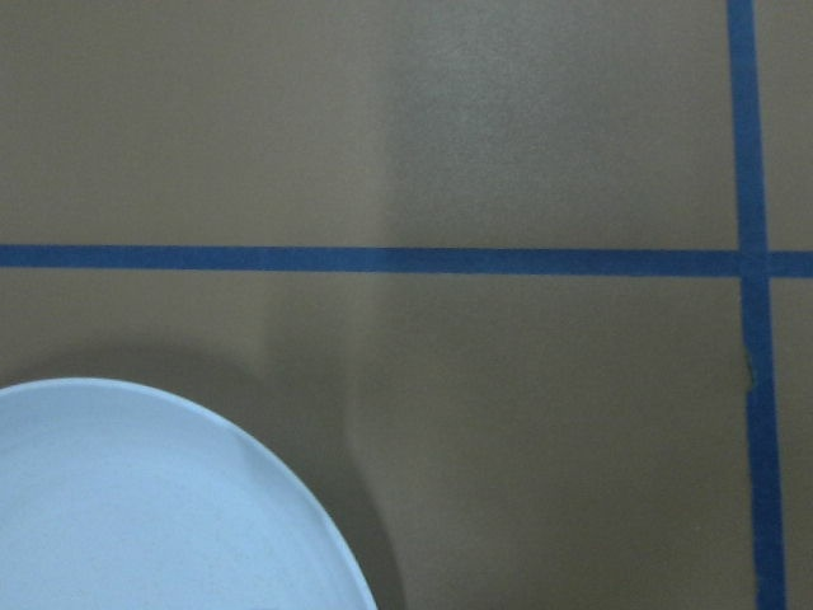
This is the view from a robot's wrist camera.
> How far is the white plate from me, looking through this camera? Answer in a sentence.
Seen from the camera, the white plate lies at a depth of 0.22 meters.
